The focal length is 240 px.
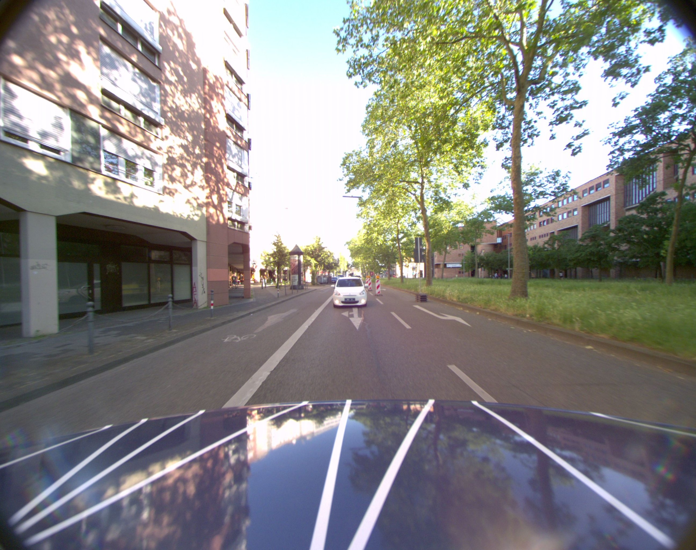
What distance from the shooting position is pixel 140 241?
11.2 metres

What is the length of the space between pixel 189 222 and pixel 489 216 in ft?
123

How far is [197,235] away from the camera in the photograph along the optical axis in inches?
435

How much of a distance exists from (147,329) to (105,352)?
2388mm

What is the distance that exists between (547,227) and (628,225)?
1943 inches

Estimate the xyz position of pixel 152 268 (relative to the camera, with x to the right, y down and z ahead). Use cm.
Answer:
(-947, -45, 1176)

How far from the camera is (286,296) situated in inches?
749

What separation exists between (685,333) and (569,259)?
3583 centimetres

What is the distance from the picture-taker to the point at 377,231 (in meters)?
35.9

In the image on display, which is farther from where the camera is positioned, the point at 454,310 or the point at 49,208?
the point at 454,310

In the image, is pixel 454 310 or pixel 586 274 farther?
pixel 586 274

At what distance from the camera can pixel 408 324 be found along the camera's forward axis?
8524mm

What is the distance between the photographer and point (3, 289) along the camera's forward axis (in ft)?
24.1

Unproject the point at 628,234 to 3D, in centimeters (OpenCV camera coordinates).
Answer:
(2769, -423, 2423)

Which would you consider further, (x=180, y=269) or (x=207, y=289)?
(x=180, y=269)

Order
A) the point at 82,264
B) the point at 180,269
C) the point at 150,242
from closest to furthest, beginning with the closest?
the point at 82,264 < the point at 150,242 < the point at 180,269

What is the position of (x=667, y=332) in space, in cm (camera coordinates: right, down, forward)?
(605, 104, 465)

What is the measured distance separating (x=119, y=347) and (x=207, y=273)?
596 centimetres

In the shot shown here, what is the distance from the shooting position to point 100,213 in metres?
7.41

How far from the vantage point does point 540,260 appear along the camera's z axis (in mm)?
37649

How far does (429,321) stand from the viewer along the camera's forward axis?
9004 millimetres

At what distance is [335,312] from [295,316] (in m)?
1.80

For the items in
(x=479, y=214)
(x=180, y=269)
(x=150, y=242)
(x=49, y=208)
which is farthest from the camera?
(x=479, y=214)
